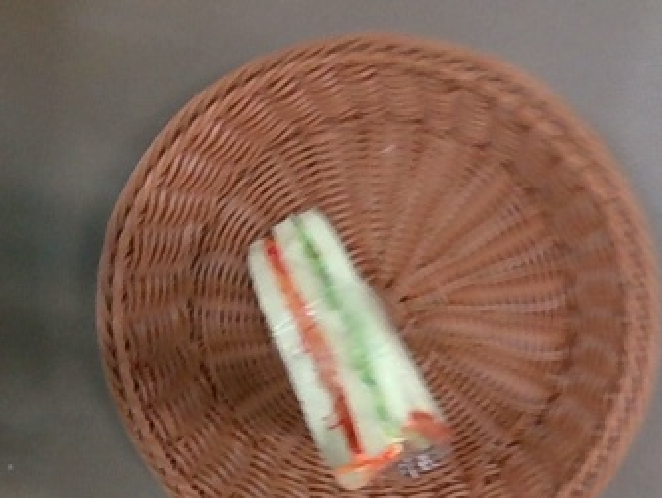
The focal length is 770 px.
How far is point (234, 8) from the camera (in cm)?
42.9
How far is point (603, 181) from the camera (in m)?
0.373
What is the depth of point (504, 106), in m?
0.374
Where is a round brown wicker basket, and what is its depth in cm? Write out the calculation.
Location: (486, 215)
Edge pixels: (98, 311), (659, 311)
Size in the image = 659 − 98 = 561 px
True size ≈ 29.1 cm
Depth = focal length × true size ÷ size in the image = 770 × 29.1 ÷ 561 = 39.9 cm
